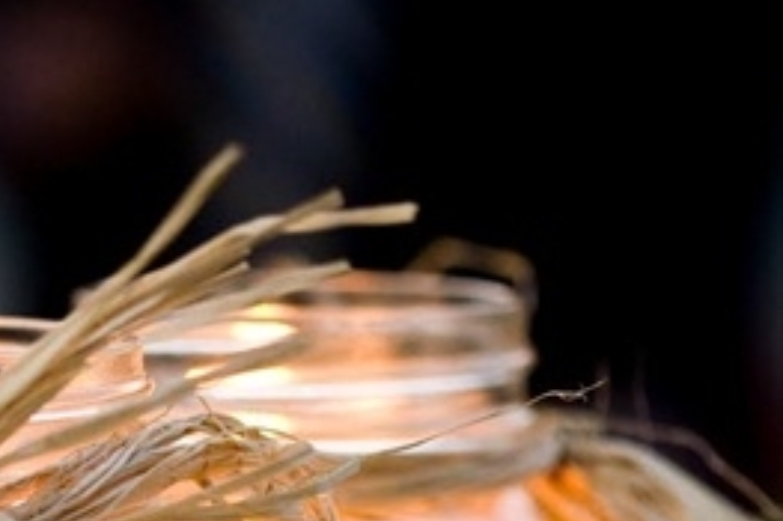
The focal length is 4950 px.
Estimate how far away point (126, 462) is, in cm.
63.7
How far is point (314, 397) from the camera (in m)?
0.723
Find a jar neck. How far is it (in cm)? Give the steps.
Location: (382, 376)
Endpoints: (153, 340), (549, 409)
Size in pixels = sqrt((549 - 153)^2 + (409 - 340)^2) = 402 px
Real size ≈ 5.9 cm
Distance from the camera = focal length * real size / size in pixels = 4950 * 5.9 / 402 = 72.6 cm
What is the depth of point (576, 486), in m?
0.746
